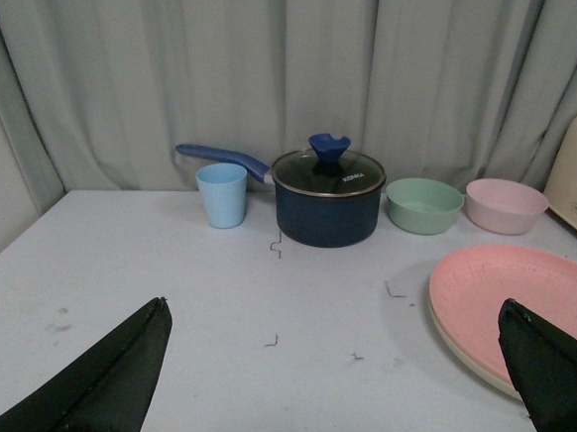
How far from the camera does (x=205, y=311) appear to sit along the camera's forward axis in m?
0.464

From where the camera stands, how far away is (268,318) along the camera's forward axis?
0.453m

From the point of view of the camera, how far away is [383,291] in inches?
19.33

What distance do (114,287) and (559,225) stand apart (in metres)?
0.679

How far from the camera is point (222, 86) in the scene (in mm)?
596

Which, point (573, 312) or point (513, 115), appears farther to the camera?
point (513, 115)

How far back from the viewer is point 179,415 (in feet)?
1.148

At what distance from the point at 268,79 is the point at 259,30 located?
7.0 centimetres

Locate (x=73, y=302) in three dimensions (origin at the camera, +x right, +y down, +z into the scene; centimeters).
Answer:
(-26.3, 10.6, 48.1)

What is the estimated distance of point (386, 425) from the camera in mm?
340

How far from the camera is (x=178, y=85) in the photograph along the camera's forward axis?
0.605 m

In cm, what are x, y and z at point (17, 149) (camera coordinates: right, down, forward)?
(-41.7, -10.3, 60.6)

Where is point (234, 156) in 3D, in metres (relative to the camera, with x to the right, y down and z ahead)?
(-0.085, -0.094, 0.626)

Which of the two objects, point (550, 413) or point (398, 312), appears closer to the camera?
point (550, 413)

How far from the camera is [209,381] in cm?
38.0

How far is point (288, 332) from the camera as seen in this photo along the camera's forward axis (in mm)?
434

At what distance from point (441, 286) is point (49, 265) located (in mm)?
519

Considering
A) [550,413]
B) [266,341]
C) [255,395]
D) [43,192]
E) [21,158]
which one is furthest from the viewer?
[43,192]

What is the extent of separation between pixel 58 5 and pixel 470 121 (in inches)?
24.79

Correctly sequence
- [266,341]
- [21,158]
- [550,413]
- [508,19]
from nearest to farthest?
[550,413] → [266,341] → [508,19] → [21,158]

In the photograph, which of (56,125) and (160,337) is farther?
(56,125)

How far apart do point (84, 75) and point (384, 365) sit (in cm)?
58.1

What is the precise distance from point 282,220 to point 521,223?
1.186ft
